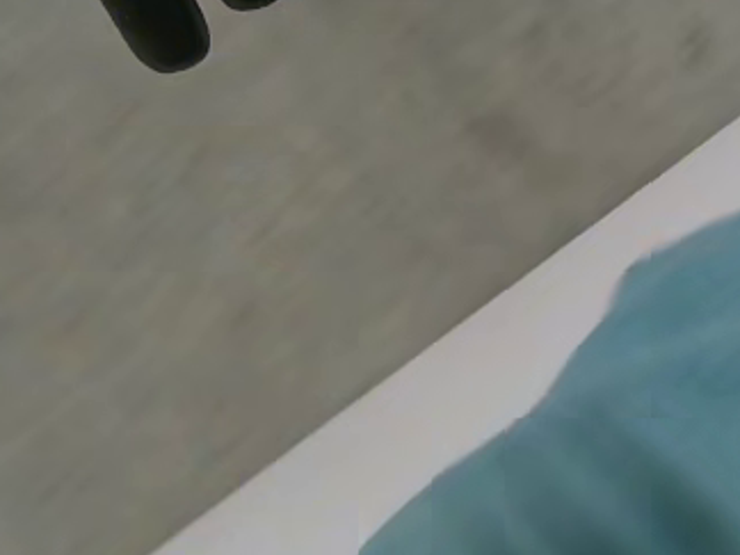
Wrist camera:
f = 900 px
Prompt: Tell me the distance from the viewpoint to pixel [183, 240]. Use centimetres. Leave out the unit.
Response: 65.1

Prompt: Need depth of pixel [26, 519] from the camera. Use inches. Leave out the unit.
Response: 25.9

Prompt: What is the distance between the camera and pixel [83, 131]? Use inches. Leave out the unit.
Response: 24.8

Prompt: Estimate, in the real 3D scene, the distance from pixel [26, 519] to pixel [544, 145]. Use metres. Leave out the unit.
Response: 0.456

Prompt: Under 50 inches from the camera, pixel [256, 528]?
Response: Yep.

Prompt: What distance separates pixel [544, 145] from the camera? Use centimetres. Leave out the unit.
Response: 68.6

